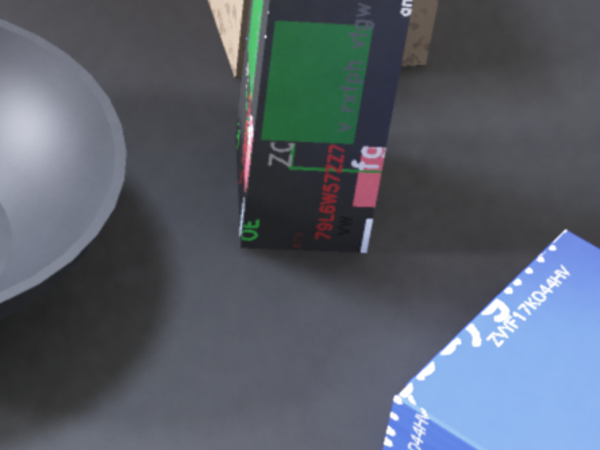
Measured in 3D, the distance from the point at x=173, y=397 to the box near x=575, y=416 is 10.6 cm.
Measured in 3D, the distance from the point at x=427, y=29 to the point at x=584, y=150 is 6.4 cm.
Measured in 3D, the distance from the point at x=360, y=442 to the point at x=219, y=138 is 12.4 cm.
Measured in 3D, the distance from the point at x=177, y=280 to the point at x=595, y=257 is 11.7 cm.
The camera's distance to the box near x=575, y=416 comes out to 43.8 cm.
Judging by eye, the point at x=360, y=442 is 46.1 cm from the camera.
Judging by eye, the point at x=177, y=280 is 49.7 cm from the camera.
